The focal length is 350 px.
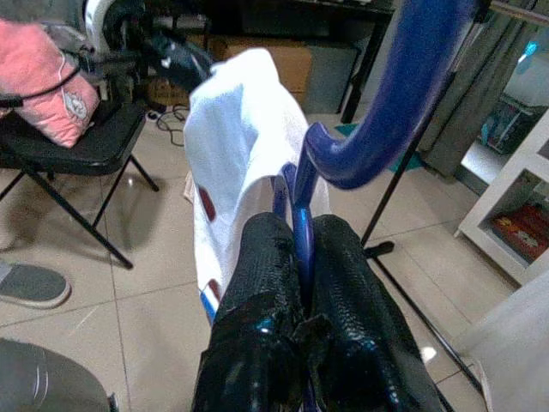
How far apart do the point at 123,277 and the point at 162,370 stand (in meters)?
0.332

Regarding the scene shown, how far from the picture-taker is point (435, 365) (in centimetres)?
100.8

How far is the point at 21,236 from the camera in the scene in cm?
114.5

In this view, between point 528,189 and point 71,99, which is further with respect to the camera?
point 528,189

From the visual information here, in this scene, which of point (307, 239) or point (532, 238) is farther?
point (532, 238)

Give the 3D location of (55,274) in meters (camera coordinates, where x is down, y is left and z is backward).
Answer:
(0.217, 0.660, -1.041)

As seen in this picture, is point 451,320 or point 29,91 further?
point 451,320

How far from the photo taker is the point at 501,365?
35.88 inches

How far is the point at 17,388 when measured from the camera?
1.112 ft

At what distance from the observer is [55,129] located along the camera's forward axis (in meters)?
0.881

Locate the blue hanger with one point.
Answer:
[390,103]

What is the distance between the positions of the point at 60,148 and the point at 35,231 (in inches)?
17.49

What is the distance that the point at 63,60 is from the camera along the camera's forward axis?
35.60 inches

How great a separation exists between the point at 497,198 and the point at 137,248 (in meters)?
1.329

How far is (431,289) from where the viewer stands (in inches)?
48.35

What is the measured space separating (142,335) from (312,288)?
1.022 meters

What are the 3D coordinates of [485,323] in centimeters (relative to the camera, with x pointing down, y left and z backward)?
(33.9, -59.7, -96.5)

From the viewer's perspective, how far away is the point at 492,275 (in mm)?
1339
